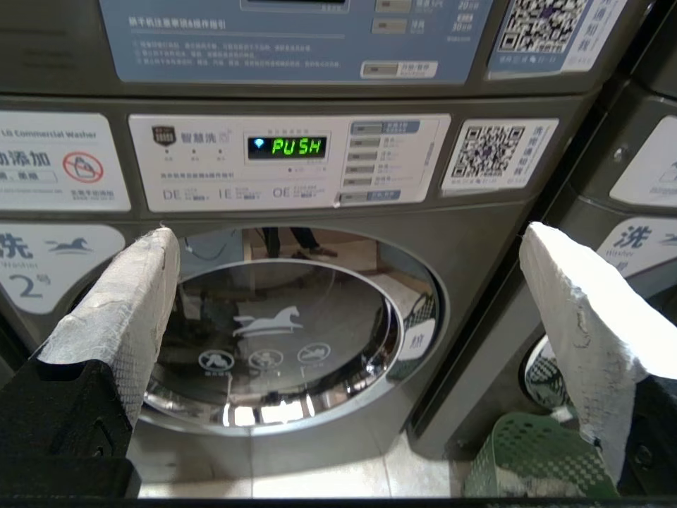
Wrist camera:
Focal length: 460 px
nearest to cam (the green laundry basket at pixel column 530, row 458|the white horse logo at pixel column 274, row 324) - The white horse logo.
